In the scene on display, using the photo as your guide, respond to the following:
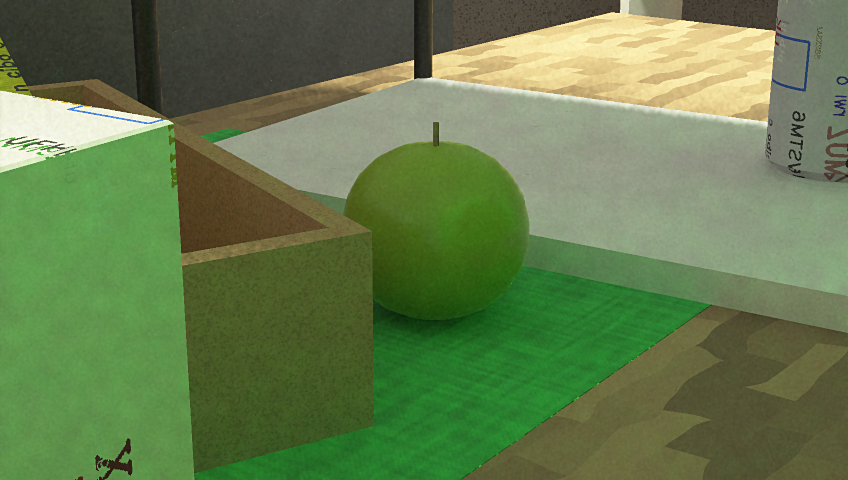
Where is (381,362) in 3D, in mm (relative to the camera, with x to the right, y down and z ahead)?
(-17, 50, 542)

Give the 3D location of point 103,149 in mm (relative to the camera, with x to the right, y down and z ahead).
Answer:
(-64, -18, 265)

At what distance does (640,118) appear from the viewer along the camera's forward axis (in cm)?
87.7

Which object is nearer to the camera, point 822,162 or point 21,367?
point 21,367

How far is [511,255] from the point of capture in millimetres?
560

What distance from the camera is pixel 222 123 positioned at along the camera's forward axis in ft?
3.059

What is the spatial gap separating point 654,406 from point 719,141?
35.1 centimetres

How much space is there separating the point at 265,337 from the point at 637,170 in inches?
14.07

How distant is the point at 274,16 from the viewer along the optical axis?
1.317 meters

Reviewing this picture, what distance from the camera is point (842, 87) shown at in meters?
0.712

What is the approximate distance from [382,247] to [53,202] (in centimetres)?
29.9

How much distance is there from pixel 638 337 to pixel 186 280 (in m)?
0.218

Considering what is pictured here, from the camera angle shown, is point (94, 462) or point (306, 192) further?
point (306, 192)

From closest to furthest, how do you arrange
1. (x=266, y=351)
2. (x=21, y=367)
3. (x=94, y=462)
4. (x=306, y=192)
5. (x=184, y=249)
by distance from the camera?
(x=21, y=367)
(x=94, y=462)
(x=266, y=351)
(x=184, y=249)
(x=306, y=192)

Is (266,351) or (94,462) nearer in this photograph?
(94,462)

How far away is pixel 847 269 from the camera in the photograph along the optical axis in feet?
1.970

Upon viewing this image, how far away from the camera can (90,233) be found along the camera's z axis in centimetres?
26.6

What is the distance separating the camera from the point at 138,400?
28.7cm

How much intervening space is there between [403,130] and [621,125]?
141 millimetres

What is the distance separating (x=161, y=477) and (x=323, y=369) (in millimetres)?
174

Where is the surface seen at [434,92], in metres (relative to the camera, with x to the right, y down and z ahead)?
(0.007, -0.105, 0.951)

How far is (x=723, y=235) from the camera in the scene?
646 mm

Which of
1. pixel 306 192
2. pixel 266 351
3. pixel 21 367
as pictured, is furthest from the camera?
pixel 306 192
